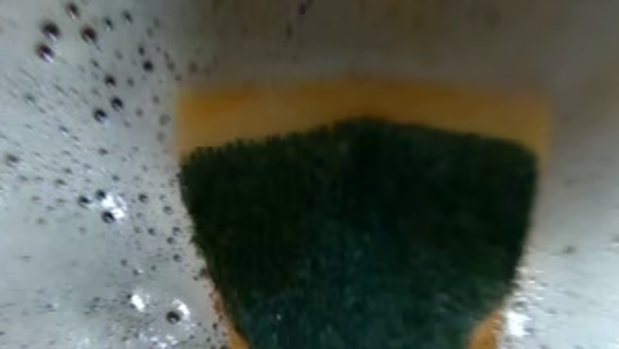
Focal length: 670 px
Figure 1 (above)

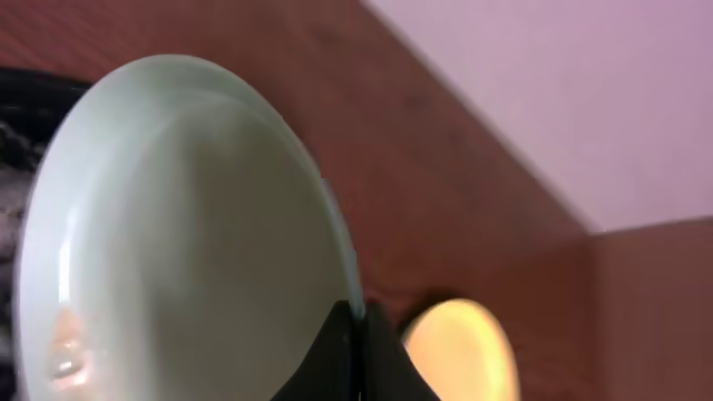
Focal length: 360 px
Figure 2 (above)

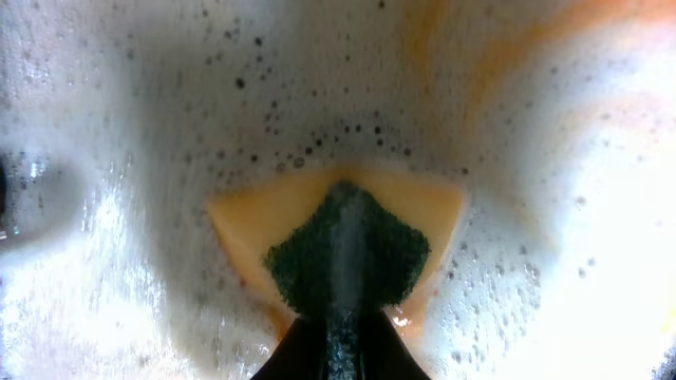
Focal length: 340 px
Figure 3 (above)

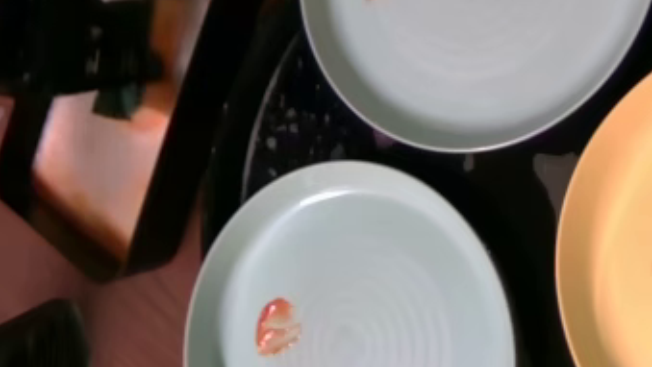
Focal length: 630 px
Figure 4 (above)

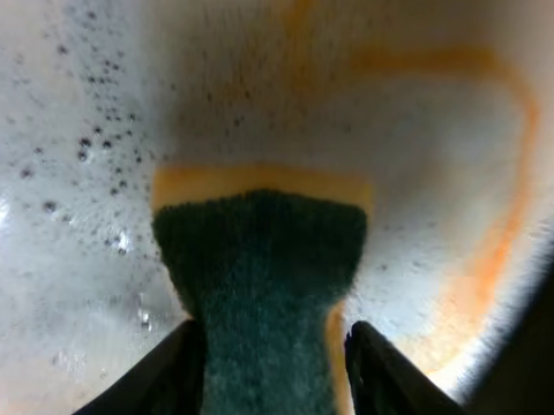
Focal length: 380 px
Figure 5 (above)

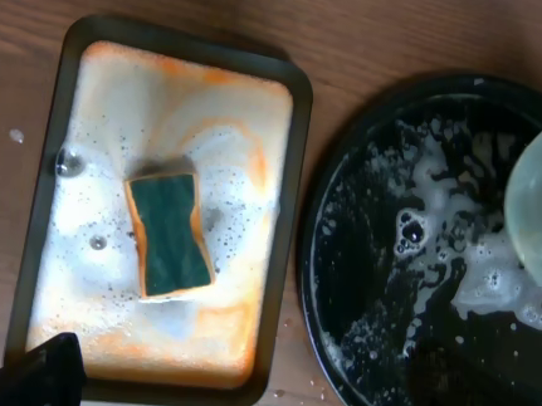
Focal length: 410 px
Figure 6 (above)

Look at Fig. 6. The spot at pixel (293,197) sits thirty-five centimetres from the camera.
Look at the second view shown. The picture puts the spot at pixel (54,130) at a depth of twenty-two centimetres.
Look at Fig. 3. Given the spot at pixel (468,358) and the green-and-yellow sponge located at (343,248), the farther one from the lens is the spot at pixel (468,358).
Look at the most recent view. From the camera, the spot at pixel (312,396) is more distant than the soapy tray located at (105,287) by five centimetres.
